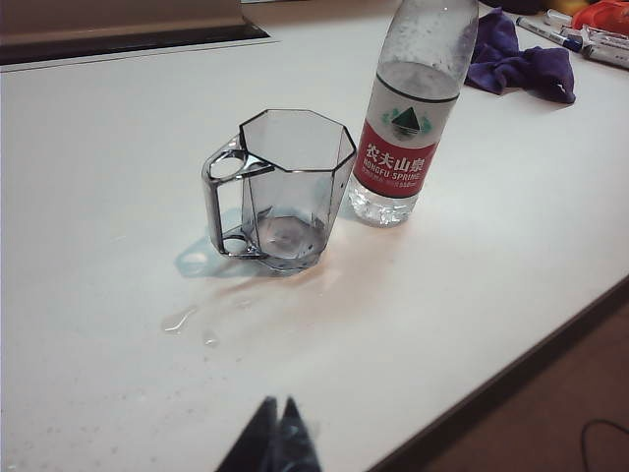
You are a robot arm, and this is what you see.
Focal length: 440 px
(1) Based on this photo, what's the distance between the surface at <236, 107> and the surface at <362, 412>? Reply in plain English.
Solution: Somewhere around 375 millimetres.
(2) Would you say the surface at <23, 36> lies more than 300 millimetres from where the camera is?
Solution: Yes
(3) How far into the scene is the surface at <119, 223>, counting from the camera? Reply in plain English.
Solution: It's 359 millimetres away.
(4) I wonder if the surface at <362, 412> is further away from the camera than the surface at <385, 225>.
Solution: No
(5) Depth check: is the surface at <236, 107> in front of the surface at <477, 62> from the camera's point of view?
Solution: Yes
